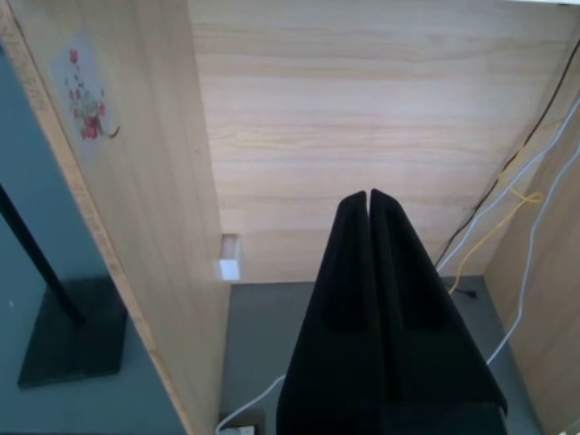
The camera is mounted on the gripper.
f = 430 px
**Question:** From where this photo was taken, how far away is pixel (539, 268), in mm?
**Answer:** 932

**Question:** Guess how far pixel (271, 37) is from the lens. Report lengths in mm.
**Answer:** 734

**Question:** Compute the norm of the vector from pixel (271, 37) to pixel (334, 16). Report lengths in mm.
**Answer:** 109

